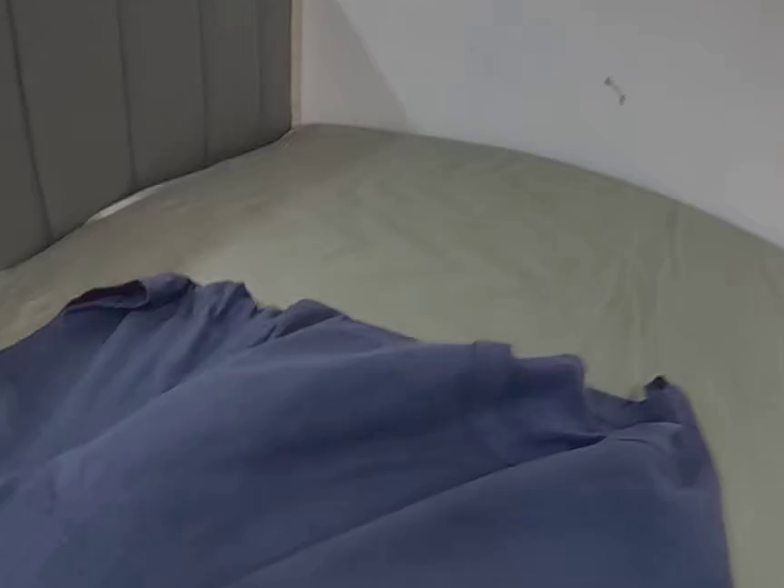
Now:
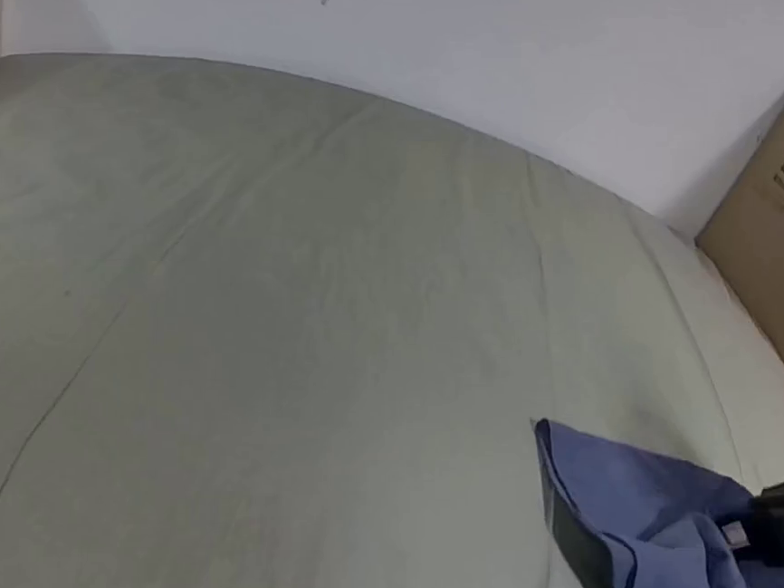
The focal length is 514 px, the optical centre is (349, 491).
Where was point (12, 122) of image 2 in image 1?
[381, 192]
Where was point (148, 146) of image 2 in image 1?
[541, 241]
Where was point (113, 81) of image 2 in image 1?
[450, 164]
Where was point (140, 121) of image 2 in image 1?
[514, 212]
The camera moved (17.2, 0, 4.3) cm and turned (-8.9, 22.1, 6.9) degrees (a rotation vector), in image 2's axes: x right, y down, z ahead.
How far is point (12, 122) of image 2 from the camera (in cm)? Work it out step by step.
In image 1: (381, 192)
Lens distortion: too large to triangulate
Depth: about 38.2 cm
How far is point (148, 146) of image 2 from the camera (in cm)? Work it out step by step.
In image 1: (541, 241)
Lens distortion: too large to triangulate
Depth: about 39.2 cm
